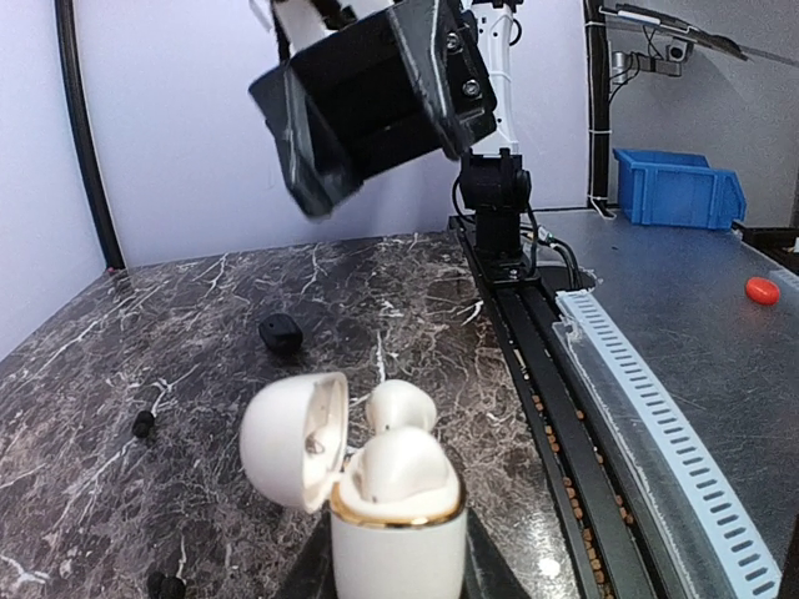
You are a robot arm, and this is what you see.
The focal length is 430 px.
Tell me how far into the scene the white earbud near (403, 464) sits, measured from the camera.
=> 2.5 inches
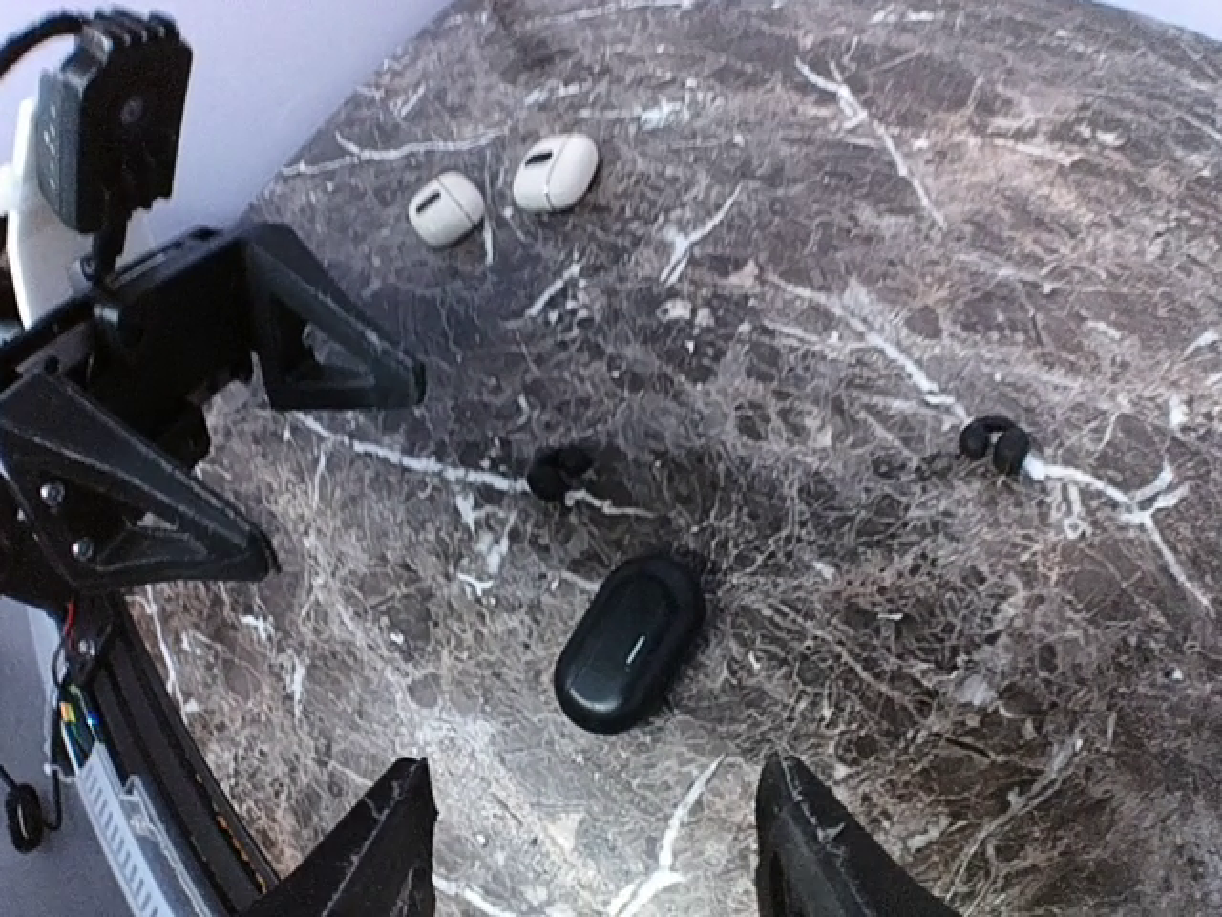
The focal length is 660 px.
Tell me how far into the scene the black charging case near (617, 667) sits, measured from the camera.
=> 8.3 inches
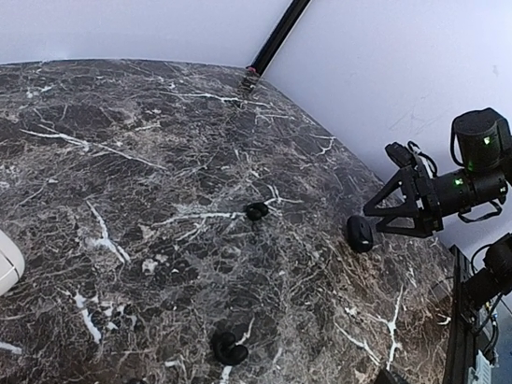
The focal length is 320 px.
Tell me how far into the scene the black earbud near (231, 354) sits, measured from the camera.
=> 8.8 inches
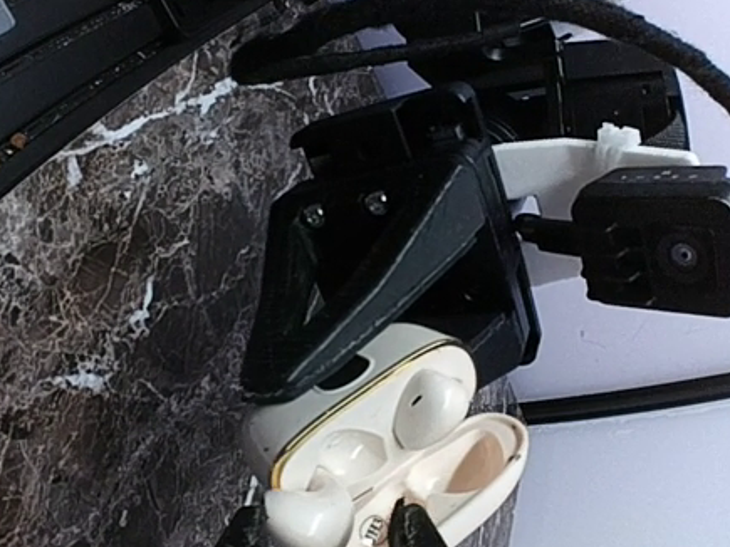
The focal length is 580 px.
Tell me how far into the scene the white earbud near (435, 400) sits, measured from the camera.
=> 4.4 inches
